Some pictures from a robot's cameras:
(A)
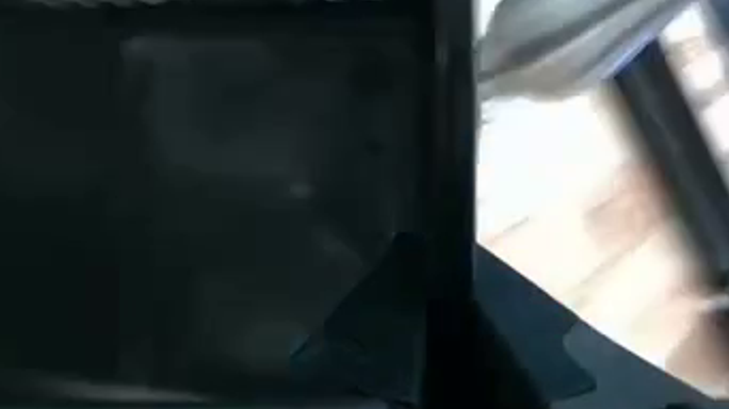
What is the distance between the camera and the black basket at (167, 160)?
0.160 meters

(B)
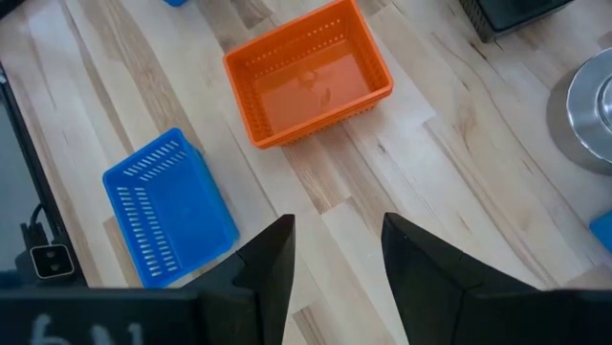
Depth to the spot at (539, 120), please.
0.334 meters

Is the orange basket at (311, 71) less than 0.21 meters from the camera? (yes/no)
no

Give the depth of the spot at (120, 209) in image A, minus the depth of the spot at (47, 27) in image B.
-0.334 meters

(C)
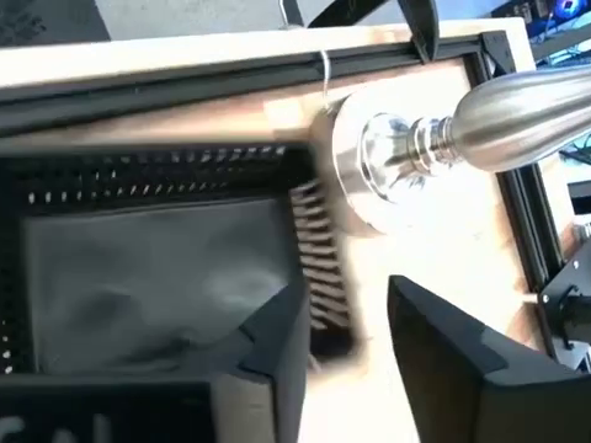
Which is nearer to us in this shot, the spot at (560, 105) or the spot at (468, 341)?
the spot at (468, 341)

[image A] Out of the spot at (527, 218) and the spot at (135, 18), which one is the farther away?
the spot at (527, 218)

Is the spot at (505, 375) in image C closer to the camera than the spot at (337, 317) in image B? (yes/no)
yes

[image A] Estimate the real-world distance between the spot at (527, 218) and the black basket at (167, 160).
0.325 meters

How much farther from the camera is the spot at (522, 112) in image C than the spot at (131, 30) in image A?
0.065 meters

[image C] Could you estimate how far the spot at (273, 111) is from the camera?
0.305 meters

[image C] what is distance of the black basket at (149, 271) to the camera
0.239 meters

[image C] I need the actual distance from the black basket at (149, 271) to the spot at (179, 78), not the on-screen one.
0.118 meters

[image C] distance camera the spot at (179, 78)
0.247 meters

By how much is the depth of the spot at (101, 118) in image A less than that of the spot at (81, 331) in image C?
0.055 meters

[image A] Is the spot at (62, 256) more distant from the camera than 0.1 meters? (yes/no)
yes

